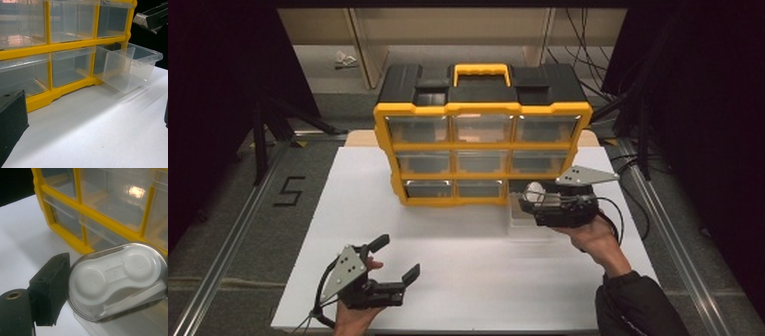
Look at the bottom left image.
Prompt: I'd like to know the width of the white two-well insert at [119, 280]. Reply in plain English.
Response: Maybe 32 mm.

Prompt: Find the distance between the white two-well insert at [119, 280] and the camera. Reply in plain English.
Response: About 73 mm from the camera.

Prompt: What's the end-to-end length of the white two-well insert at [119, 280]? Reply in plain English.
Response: 53 mm or so.

